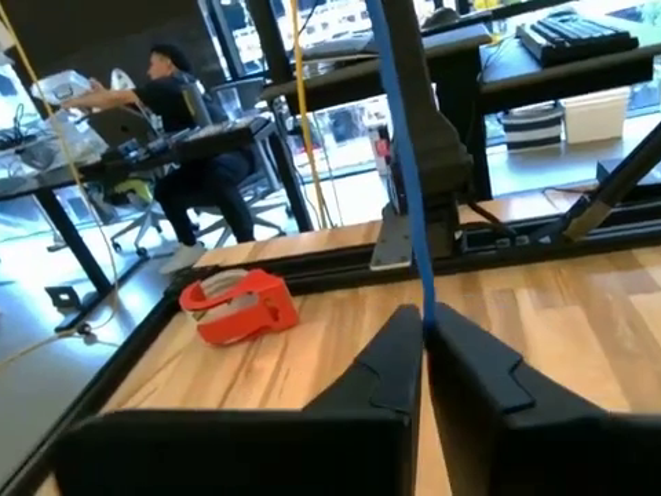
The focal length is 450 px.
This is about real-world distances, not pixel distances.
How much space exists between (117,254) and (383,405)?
367.5 centimetres

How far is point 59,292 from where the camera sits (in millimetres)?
2877

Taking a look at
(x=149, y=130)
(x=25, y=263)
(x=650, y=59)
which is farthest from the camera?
(x=25, y=263)

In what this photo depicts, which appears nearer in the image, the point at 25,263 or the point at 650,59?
the point at 650,59

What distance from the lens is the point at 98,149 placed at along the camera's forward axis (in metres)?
2.263

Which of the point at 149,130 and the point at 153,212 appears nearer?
the point at 149,130

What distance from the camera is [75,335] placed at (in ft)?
8.283

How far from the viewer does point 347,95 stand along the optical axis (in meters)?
0.880

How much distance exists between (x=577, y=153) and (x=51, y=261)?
3928mm

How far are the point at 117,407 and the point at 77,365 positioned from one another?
2.057m

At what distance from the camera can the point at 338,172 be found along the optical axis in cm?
342.8

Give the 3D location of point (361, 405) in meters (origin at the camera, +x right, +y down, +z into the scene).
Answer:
(0.004, 0.021, 0.060)

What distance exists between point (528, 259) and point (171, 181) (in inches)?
88.62

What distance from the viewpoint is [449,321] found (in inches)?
3.52

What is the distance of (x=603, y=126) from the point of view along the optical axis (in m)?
2.626

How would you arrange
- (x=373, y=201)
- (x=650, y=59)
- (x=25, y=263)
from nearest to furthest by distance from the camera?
(x=650, y=59)
(x=373, y=201)
(x=25, y=263)

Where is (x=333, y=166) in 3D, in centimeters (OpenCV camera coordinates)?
(3.7, -63.0, 345.6)

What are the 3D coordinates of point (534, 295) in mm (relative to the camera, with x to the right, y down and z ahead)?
(208, 48, 434)

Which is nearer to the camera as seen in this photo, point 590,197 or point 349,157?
point 590,197

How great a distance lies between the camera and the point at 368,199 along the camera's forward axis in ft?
9.748

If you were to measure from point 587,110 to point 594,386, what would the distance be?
2.855 m

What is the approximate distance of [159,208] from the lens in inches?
133.83

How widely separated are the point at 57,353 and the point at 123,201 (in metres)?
1.203
